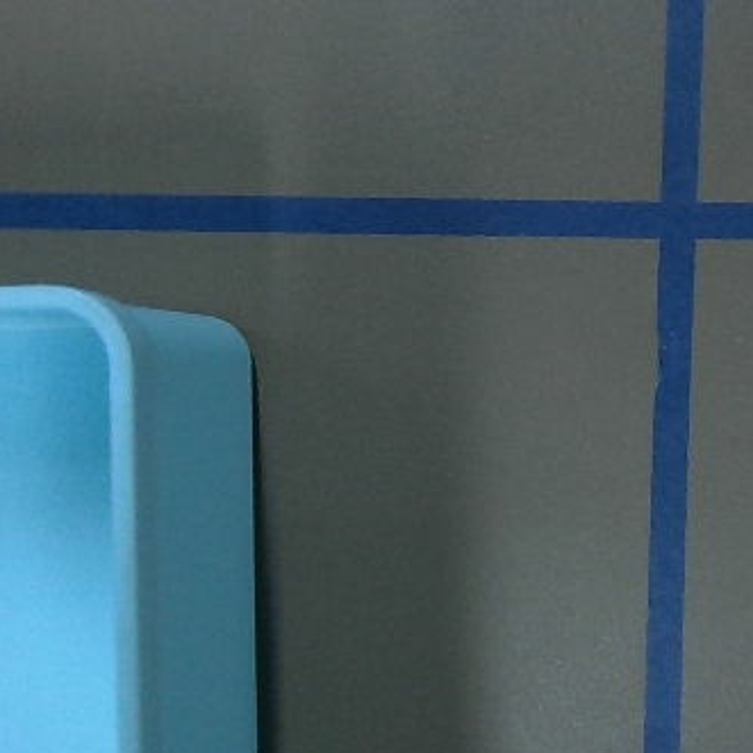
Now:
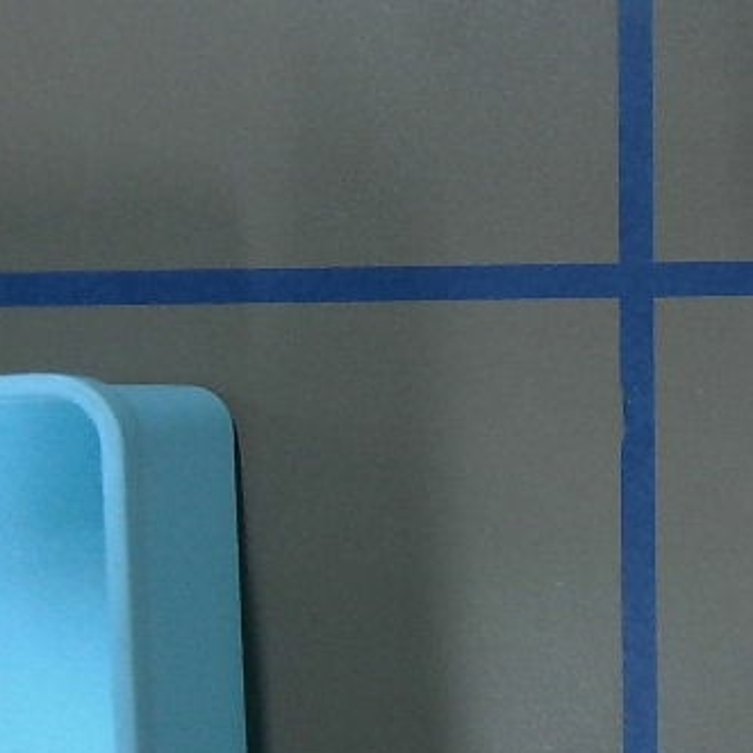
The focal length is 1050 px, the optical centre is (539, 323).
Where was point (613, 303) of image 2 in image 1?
[652, 244]
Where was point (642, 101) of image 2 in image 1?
[691, 30]
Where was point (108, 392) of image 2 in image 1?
[119, 310]
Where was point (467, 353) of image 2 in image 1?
[497, 292]
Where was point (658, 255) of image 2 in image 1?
[702, 195]
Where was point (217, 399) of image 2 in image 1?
[234, 330]
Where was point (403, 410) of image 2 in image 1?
[429, 349]
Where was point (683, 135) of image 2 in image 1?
[733, 68]
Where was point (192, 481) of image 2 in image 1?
[207, 411]
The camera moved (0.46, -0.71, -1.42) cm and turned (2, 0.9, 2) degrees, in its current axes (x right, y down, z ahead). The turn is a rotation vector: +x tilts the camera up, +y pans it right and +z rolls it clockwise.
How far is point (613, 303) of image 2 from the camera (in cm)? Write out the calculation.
In image 1: (652, 244)
Lens distortion: small
Corrected for the turn = (652, 244) rotated by (-2, -0.9, -2) degrees = (633, 277)
Parallax in y = 277 − 303 = -26 px
Pixels from centre = 277 − 323 = -46 px
Depth = (focal length × move down − pixels from centre × move ahead) / parallax = (1050 × (-0.71) − (-46) × (-1.42)) / (-26) = (-745.5 − 65.32) / (-26) = -810.82 / (-26) = 31.2 cm
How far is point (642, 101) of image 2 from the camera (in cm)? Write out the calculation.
In image 1: (691, 30)
Lens distortion: small
Corrected for the turn = (691, 30) rotated by (-2, -0.9, -2) degrees = (663, 65)
Parallax in y = 65 − 101 = -36 px
Pixels from centre = 65 − 323 = -258 px
Depth = (focal length × move down − pixels from centre × move ahead) / parallax = (1050 × (-0.71) − (-258) × (-1.42)) / (-36) = (-745.5 − 366.36) / (-36) = -1111.86 / (-36) = 30.9 cm
